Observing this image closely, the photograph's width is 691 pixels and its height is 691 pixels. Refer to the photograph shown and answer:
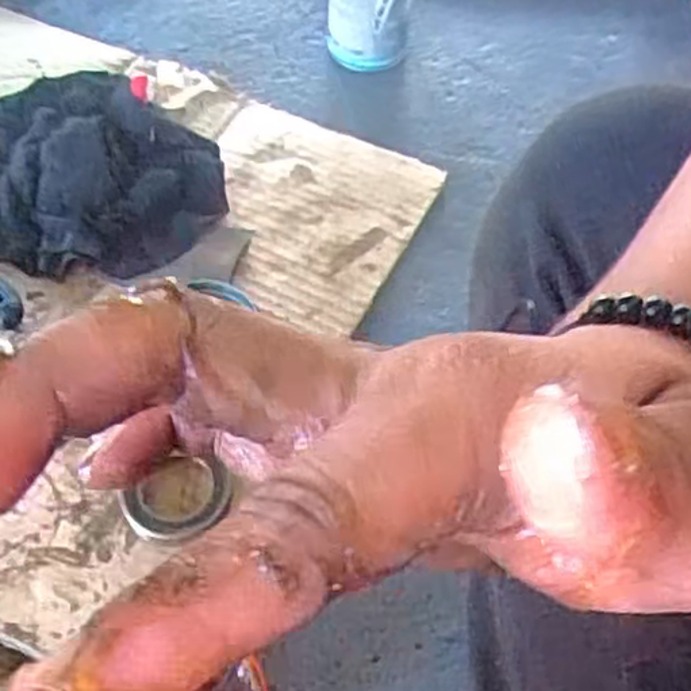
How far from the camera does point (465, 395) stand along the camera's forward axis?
0.156 meters

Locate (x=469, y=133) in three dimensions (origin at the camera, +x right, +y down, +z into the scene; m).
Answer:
(0.095, -0.163, 0.714)

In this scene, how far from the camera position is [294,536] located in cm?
13.3

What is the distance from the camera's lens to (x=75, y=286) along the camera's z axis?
605mm

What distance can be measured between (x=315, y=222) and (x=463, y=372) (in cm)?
50.0

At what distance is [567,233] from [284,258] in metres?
0.266

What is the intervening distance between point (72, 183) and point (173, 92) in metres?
0.121

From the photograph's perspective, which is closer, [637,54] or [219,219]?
[219,219]

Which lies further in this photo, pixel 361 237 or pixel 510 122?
pixel 510 122

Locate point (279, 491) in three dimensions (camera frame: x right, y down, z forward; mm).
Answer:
(-10, 22, 140)

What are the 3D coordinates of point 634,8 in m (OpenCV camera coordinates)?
(0.242, -0.282, 0.783)

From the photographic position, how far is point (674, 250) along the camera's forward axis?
0.278 m

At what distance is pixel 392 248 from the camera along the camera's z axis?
25.06 inches

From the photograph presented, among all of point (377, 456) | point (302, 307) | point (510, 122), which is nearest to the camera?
point (377, 456)

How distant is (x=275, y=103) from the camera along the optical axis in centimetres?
71.9

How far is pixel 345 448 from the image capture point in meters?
0.146

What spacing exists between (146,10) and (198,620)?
2.439 ft

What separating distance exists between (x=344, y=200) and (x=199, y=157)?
10.9 centimetres

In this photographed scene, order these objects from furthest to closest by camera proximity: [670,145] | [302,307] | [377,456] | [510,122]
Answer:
[510,122], [302,307], [670,145], [377,456]

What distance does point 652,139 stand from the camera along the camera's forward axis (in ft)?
1.357

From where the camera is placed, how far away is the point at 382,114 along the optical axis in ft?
2.364

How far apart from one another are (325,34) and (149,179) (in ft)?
0.722

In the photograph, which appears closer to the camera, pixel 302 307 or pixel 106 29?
pixel 302 307
